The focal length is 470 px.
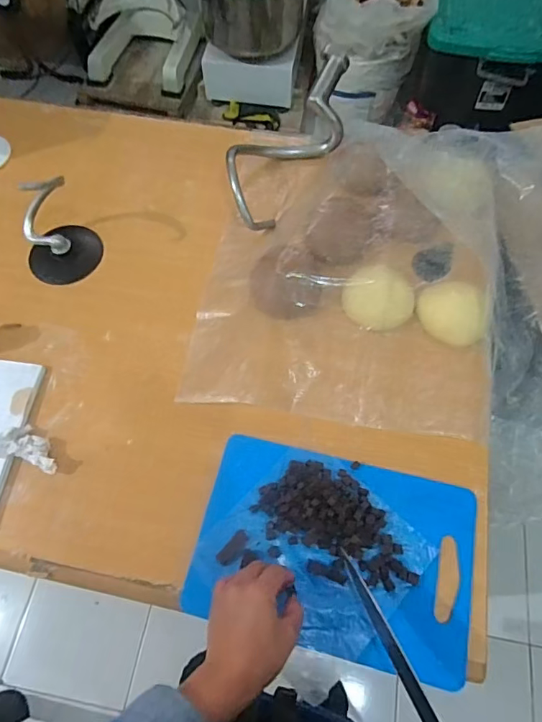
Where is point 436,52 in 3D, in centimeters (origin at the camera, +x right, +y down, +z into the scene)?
(54.2, -100.9, 155.4)

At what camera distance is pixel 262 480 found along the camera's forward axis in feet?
1.860

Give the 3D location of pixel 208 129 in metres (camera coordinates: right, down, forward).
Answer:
(-0.112, -0.416, 0.853)

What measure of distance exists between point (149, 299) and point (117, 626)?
0.893m

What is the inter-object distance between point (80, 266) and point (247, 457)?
38.0 centimetres

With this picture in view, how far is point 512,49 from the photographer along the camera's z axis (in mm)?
1422

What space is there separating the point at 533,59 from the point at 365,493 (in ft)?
5.061

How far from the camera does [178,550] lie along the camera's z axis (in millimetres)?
534

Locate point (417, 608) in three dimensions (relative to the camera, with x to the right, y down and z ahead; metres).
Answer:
(0.155, 0.262, 0.502)

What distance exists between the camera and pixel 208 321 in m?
0.647

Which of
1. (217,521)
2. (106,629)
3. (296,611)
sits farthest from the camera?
(106,629)

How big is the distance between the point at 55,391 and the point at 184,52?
5.630 feet

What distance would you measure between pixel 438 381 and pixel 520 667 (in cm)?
93.3

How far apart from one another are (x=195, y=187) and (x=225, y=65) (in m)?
1.194

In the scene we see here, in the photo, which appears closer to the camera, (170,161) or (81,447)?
(81,447)

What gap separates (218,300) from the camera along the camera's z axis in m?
0.656

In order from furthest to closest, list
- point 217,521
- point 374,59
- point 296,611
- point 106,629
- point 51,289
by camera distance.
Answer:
point 374,59 > point 106,629 > point 51,289 > point 217,521 > point 296,611

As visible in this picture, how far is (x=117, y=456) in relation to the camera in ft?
1.923

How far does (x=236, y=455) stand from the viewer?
581 mm

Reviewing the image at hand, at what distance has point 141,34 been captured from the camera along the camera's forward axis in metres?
1.910

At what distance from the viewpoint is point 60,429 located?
59.8cm

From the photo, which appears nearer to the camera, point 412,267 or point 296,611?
point 296,611
